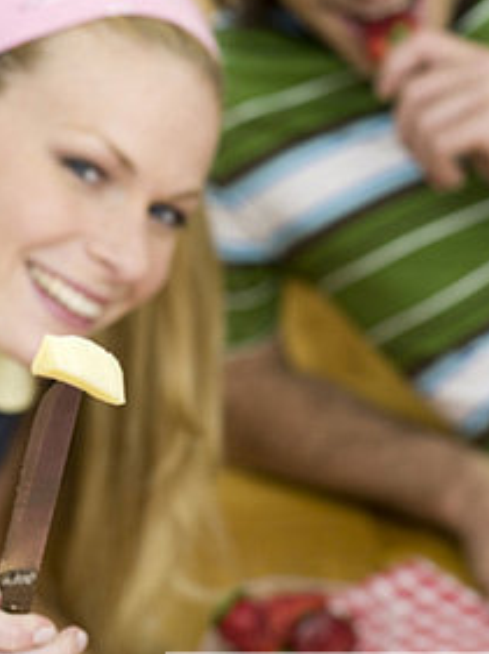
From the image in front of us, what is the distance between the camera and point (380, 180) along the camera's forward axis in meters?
1.77

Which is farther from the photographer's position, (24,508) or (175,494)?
(175,494)

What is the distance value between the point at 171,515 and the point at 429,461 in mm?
387

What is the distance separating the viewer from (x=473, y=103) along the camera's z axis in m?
1.60

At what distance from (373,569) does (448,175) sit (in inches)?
16.5

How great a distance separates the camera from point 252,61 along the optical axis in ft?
5.86

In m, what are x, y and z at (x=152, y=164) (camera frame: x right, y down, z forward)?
(-0.06, -0.10, 1.23)

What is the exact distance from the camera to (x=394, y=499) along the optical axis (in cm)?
186

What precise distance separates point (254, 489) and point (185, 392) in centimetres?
53

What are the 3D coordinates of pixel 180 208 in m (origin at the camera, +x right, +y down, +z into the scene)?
(-0.04, -0.08, 1.27)

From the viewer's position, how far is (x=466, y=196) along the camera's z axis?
1.77 m

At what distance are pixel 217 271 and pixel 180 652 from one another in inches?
12.4

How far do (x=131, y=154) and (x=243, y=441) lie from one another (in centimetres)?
77

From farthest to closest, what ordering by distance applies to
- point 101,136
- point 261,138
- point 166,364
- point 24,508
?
point 261,138 → point 166,364 → point 101,136 → point 24,508

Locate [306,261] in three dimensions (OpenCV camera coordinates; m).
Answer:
(0.06, -0.06, 1.81)

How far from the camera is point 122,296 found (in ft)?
4.07

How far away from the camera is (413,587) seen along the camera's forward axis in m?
1.74

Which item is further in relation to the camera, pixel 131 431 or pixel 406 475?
pixel 406 475

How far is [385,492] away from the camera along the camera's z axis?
1.86 m

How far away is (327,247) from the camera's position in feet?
5.86

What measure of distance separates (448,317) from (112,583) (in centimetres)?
43

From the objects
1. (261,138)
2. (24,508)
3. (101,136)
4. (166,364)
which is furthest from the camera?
(261,138)

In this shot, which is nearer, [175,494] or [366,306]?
[175,494]
